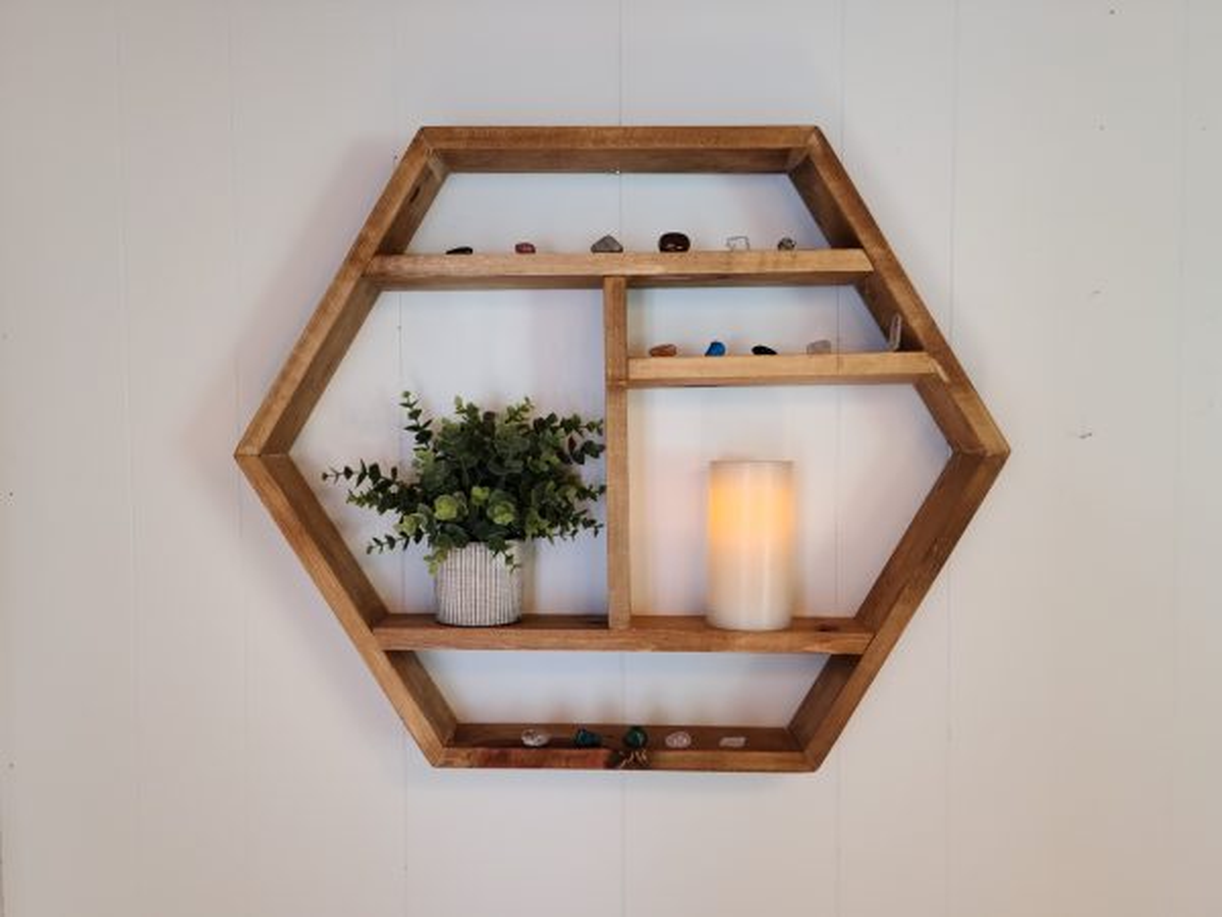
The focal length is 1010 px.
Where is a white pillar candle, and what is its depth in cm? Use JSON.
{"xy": [750, 545], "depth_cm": 90.2}
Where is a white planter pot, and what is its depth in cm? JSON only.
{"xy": [479, 587], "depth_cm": 91.7}
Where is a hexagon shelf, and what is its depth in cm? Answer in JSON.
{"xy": [622, 371], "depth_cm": 88.4}
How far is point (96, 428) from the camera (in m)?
1.01
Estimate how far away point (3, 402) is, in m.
1.01
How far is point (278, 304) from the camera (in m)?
1.00
